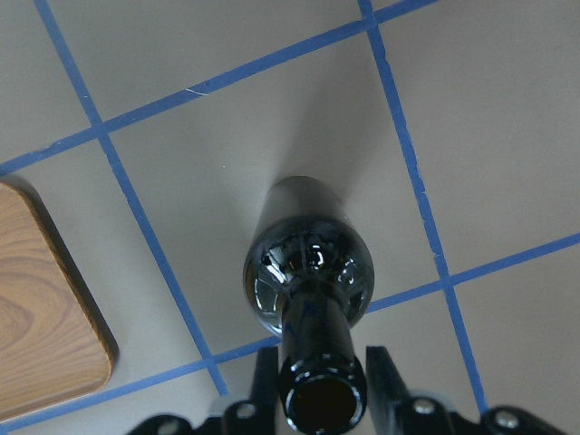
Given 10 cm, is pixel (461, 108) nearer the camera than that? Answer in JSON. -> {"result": false}
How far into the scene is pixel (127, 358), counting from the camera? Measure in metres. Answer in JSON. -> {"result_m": 0.417}
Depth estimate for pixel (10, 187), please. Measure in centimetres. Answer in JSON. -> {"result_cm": 36.7}
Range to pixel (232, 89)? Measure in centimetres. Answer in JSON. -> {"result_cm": 35.0}
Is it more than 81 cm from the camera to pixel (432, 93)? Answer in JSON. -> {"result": false}
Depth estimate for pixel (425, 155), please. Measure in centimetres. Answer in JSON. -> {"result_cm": 36.5}
